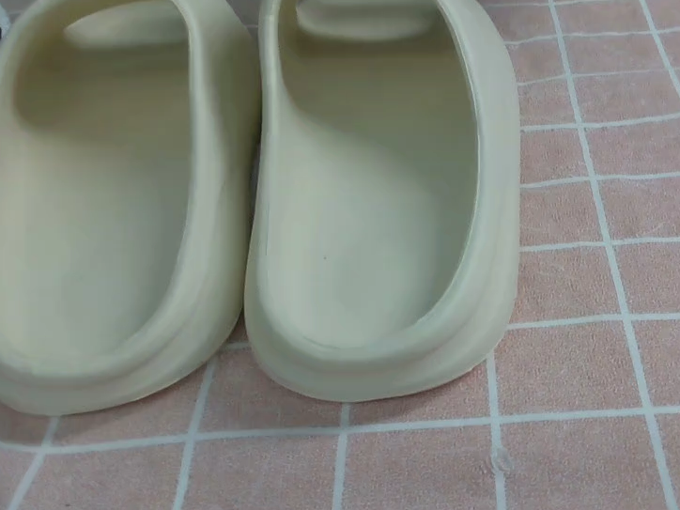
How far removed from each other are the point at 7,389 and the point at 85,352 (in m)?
0.028

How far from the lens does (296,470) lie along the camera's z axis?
297mm

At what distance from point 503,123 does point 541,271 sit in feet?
0.206

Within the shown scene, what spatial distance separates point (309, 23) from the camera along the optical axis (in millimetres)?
417

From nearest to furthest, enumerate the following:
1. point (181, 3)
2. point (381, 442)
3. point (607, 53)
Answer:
point (381, 442) < point (181, 3) < point (607, 53)

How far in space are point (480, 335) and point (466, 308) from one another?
0.014 metres

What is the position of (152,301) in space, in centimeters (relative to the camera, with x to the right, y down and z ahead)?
(-7.2, 1.8, 34.2)

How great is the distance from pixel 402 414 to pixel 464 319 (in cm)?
4.6

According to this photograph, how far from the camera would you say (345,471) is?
11.50 inches

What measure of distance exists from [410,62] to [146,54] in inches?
4.81

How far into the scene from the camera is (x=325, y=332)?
0.307 meters

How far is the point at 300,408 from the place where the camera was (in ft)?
1.037

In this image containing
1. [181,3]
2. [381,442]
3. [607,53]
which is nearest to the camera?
[381,442]

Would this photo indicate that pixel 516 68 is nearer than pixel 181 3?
No

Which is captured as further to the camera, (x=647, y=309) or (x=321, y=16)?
(x=321, y=16)

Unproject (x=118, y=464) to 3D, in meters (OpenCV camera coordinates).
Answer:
(-0.078, 0.075, 0.315)

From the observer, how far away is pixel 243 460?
305 mm

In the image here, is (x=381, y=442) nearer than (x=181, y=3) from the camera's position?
Yes

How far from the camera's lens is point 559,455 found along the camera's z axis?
10.95 inches

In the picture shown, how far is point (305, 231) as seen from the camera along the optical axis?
33.2cm

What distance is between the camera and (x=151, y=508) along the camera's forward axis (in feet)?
0.978

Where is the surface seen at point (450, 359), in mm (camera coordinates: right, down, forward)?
(37, 35, 286)

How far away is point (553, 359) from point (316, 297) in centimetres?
9.1
